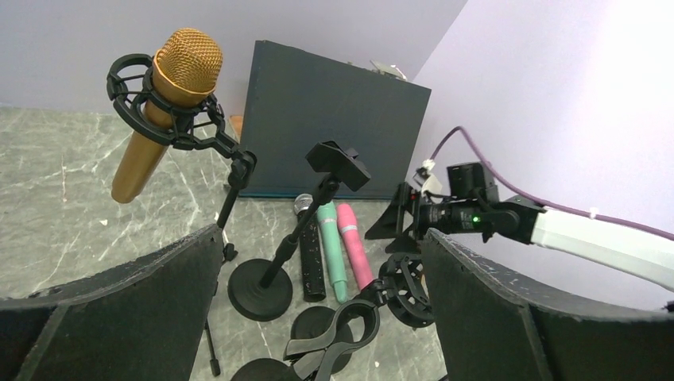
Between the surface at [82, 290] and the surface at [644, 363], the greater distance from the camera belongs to the surface at [82, 290].
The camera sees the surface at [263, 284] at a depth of 56 cm.
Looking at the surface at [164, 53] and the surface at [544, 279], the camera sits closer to the surface at [164, 53].
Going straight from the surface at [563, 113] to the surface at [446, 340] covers 82 cm.
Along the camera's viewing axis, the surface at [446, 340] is 12 cm out.
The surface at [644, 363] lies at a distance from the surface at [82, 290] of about 10 cm.
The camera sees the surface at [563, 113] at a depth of 75 cm.
